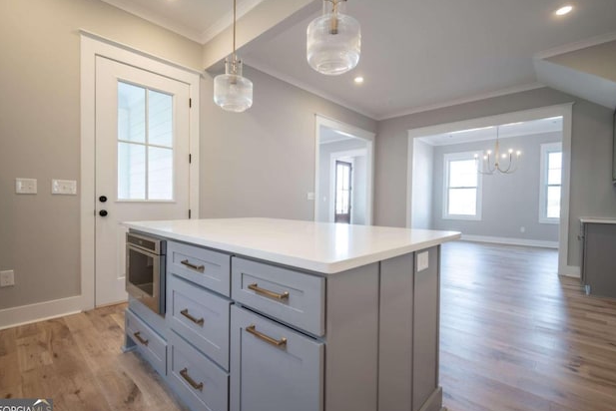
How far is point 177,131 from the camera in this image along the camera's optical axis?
10.0 feet

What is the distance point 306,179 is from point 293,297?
370 centimetres

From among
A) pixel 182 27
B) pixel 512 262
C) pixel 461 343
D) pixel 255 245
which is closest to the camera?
pixel 255 245

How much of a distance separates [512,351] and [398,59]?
3.29m

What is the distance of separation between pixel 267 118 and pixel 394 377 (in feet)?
11.4

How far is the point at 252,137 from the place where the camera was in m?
3.73

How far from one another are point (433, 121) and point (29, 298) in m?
5.90

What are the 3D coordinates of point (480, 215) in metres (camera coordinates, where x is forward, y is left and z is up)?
(7.66, -4.65, -0.28)

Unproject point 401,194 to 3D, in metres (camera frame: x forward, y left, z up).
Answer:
(5.70, -1.88, 0.23)

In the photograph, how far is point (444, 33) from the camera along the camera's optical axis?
300 cm

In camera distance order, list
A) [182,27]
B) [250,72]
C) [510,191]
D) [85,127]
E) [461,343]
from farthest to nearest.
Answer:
[510,191] → [250,72] → [182,27] → [85,127] → [461,343]

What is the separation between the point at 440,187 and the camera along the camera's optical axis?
8.39 m

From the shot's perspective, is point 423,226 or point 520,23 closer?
point 520,23

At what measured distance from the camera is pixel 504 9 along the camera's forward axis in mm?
2608

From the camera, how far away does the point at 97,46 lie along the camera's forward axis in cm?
253

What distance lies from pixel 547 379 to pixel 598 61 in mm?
3470

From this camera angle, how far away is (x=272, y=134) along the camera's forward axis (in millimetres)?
3971

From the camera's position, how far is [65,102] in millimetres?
2390

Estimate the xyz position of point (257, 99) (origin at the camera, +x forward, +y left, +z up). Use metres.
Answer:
(3.78, 0.67, 1.41)

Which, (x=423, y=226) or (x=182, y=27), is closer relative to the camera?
(x=182, y=27)

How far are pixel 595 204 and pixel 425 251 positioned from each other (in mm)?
4059

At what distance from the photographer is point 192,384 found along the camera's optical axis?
4.19 feet

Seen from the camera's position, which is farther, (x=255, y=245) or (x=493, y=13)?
(x=493, y=13)
